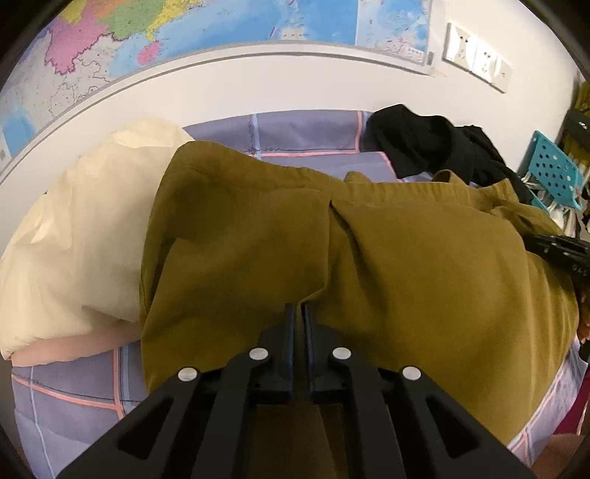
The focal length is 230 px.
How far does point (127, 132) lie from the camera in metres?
0.189

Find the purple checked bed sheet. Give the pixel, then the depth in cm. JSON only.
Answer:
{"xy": [302, 136], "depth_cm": 30.0}

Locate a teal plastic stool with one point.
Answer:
(553, 172)

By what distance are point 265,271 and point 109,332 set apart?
0.122 metres

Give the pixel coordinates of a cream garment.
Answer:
(81,235)

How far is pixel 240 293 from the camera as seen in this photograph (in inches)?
4.40

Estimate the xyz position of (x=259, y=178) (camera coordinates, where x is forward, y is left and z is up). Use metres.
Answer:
(0.154, 0.026, 0.053)

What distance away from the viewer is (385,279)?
0.121m

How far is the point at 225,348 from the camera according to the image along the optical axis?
9.9cm

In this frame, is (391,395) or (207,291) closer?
(391,395)

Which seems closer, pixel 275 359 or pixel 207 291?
pixel 275 359

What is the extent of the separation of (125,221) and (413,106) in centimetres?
44.5

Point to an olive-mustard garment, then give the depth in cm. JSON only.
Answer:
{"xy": [387, 265], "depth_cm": 12.6}

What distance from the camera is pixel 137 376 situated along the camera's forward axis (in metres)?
0.120

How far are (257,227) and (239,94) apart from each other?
0.787 feet

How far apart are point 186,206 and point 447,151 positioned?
0.335 m

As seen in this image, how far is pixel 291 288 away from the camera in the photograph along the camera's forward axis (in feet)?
0.390

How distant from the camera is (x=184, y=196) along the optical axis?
0.121m

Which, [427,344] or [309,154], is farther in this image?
[309,154]

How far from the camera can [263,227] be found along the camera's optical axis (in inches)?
5.19

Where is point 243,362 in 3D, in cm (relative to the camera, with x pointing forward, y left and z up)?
(7.0, 1.8, -3.8)
